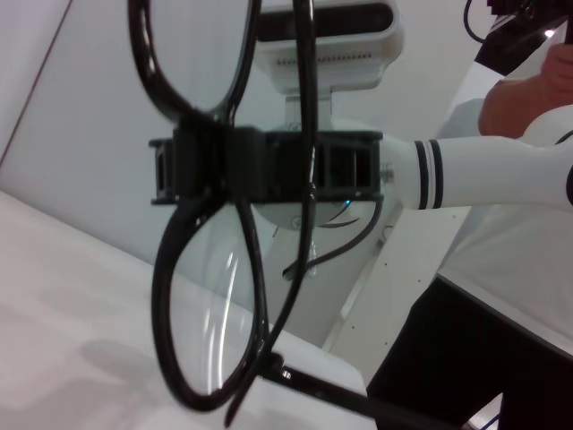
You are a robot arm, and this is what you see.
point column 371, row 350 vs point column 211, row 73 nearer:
point column 211, row 73
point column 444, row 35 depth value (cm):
81
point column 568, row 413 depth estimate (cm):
83
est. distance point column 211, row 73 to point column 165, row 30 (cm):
8
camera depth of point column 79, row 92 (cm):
77
